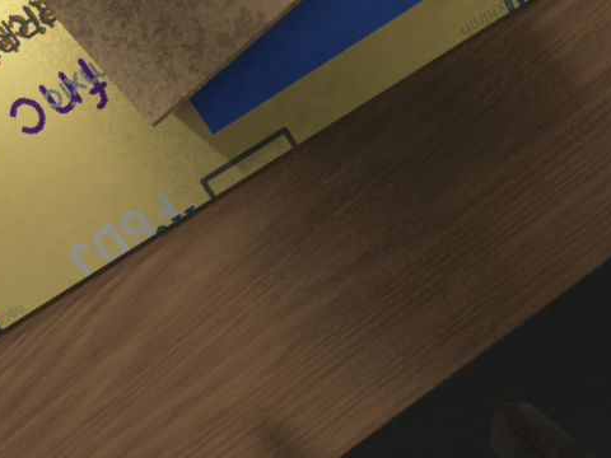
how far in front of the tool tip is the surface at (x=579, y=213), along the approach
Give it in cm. 8.8 centimetres.
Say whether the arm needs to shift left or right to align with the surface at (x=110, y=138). Left.
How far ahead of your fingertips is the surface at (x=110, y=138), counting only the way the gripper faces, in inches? 3.2 inches.
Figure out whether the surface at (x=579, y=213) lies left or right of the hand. Right.
